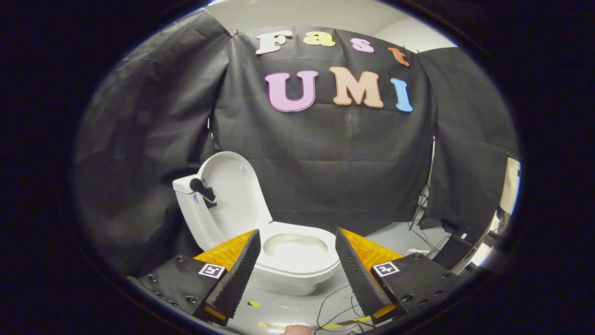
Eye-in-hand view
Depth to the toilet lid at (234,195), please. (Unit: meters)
0.593 m
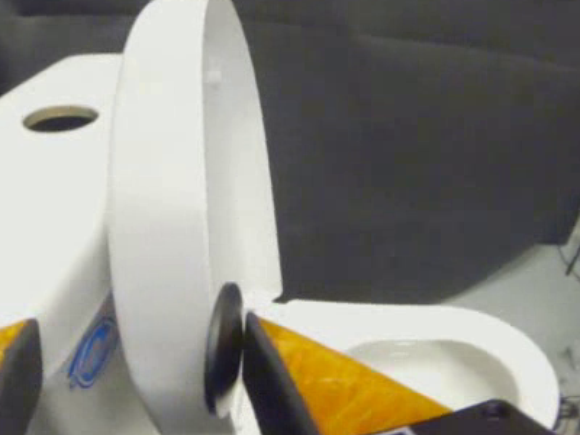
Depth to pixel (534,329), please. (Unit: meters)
1.063 m
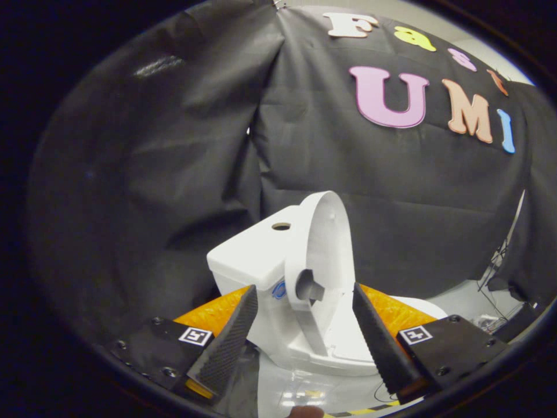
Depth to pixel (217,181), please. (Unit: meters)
0.444 m
